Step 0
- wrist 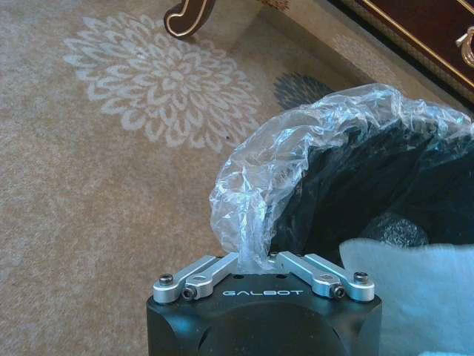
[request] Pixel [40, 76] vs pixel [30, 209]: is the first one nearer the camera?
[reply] No
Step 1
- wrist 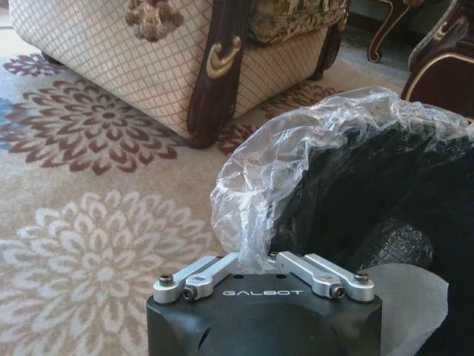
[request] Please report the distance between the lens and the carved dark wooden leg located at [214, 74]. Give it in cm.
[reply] 71.9 centimeters
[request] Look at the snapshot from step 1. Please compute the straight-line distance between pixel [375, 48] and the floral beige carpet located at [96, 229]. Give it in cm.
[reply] 187.0 centimeters
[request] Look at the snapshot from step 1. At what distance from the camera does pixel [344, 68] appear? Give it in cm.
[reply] 162.1 centimeters
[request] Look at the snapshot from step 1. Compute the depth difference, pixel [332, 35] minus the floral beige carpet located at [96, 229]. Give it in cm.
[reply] 62.6 centimeters
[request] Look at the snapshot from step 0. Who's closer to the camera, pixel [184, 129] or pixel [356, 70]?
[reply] Pixel [184, 129]
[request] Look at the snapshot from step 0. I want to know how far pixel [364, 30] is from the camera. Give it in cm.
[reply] 171.8 centimeters
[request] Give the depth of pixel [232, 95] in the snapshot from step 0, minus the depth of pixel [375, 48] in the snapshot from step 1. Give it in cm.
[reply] -101.7 centimeters
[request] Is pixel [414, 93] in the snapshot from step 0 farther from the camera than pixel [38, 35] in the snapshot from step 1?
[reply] Yes
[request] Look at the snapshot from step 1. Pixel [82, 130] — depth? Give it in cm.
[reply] 86.9 centimeters
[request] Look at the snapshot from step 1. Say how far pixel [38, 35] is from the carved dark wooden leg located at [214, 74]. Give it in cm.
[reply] 73.7 centimeters
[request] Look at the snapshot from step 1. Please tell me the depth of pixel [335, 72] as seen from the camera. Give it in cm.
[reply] 155.8 centimeters
